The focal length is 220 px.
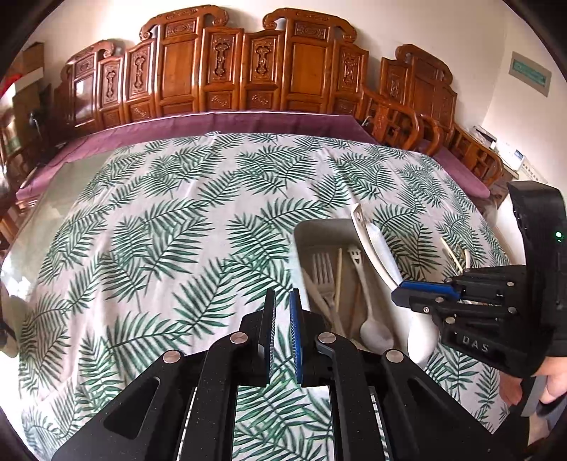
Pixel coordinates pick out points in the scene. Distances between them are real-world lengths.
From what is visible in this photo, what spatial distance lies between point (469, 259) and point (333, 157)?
15.44 inches

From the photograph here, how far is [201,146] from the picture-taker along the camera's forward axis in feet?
1.574

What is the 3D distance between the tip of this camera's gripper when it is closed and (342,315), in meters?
0.150

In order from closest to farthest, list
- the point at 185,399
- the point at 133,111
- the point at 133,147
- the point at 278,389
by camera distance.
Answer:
the point at 185,399 → the point at 278,389 → the point at 133,147 → the point at 133,111

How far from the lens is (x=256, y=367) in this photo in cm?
6.9

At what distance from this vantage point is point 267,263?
0.288 meters

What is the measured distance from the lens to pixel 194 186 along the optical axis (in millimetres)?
373

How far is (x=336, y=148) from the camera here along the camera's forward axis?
537mm

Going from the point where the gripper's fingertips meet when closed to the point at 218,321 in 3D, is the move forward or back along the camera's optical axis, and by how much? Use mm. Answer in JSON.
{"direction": "forward", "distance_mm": 99}

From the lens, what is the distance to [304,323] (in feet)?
0.298

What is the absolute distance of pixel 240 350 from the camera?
0.247 ft

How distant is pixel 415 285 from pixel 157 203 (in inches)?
15.70

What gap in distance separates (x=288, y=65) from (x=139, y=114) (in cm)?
88.7

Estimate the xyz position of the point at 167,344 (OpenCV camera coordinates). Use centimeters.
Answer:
(-13.1, 11.7, 20.1)

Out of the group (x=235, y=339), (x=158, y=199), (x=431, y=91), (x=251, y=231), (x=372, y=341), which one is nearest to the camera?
(x=235, y=339)

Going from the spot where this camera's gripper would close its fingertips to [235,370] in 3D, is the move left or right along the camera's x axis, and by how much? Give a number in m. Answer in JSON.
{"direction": "left", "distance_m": 0.017}

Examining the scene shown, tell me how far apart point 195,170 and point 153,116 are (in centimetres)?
95.4

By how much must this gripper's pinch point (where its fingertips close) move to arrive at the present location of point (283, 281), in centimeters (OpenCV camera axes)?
(0.1, 1.6, 14.3)

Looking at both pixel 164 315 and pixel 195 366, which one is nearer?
pixel 195 366

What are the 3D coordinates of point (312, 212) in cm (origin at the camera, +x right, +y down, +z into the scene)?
(4.8, -4.8, 36.1)

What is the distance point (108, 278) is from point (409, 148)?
38.57 inches

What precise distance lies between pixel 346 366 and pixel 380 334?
0.196 metres

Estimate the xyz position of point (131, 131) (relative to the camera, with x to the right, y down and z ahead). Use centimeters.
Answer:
(-76.6, -55.4, 80.0)

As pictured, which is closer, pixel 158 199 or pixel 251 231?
pixel 251 231

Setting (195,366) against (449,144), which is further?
(449,144)

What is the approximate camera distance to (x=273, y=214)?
1.138ft

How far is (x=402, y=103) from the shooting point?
102.8 centimetres
